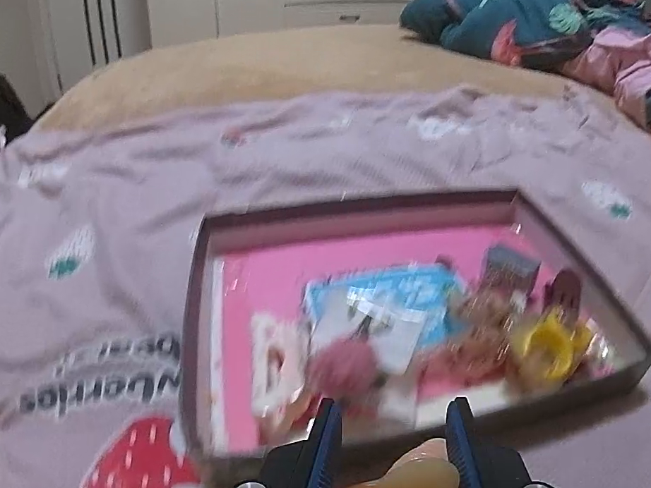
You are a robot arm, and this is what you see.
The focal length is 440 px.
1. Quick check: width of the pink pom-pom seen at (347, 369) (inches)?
Best guess: 1.5 in.
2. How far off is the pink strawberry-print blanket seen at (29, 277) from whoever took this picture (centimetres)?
The pink strawberry-print blanket seen at (29, 277) sits about 30.3 cm away.
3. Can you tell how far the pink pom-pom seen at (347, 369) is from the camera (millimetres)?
Approximately 224 mm.
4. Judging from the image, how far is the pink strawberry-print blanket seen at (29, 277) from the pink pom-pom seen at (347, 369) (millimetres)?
Estimated: 333 mm.
